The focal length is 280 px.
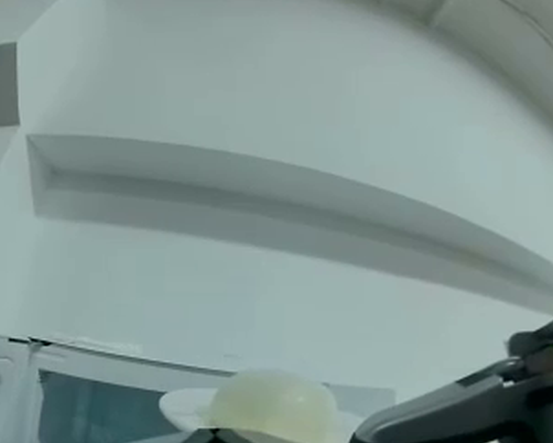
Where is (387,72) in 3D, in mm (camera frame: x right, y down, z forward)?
(441, -594, 1081)

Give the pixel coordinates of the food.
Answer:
(268,403)

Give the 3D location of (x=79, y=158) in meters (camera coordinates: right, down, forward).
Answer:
(-0.503, -0.195, 0.631)

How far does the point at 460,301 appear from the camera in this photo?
0.889 metres

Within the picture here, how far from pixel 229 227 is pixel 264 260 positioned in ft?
0.421

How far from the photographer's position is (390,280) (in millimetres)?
822

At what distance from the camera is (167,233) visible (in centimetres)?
68.0

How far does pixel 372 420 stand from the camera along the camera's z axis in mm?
115

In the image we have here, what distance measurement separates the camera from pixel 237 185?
30.15 inches

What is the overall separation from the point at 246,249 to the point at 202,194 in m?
0.199

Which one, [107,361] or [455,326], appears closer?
[107,361]

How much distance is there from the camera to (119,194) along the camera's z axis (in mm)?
692

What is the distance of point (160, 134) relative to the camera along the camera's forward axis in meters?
0.622

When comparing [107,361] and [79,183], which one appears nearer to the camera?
[107,361]

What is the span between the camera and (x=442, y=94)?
1.178m

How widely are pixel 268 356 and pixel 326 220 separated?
1.416 ft

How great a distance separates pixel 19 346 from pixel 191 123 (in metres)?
0.601
